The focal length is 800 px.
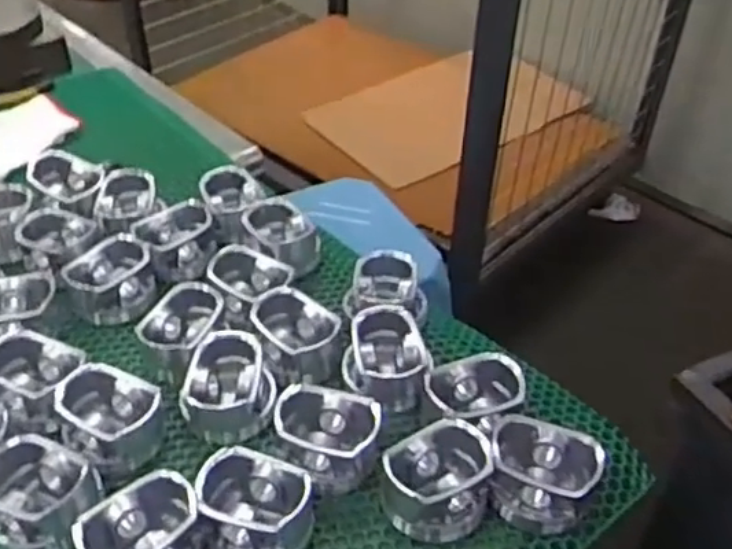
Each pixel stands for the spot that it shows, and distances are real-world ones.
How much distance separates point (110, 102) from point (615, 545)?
0.81m

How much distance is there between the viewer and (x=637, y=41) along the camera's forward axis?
1518 mm

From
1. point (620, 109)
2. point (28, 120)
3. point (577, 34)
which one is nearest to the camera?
point (28, 120)

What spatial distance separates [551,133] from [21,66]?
2.893 feet

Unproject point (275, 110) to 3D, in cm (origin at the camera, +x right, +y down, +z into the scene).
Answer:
(-20.3, -36.7, 177.9)

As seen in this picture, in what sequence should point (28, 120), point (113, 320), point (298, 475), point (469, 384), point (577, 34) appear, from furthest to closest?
point (577, 34) → point (28, 120) → point (113, 320) → point (469, 384) → point (298, 475)

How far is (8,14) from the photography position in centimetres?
106.9

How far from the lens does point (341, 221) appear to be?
1.22 m

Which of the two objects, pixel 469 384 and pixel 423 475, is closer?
pixel 423 475

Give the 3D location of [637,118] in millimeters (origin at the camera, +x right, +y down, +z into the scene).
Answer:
(594, -341, 1728)

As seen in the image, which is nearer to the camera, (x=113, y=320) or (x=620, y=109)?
(x=113, y=320)

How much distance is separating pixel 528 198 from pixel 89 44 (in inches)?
32.28

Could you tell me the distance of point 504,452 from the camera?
23.06 inches

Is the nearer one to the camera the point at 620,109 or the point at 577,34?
the point at 577,34

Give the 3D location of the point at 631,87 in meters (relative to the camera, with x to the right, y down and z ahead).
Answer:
(0.544, -0.385, 1.623)

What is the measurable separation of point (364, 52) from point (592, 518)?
1.73 m

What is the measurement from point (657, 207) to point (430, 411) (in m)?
1.50

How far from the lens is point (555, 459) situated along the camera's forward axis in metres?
0.58

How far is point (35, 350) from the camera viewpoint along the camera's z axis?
644 mm

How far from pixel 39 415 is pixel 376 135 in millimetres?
1242

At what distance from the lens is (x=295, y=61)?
2124mm

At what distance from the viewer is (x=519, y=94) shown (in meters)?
1.29

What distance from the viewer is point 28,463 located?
22.35 inches
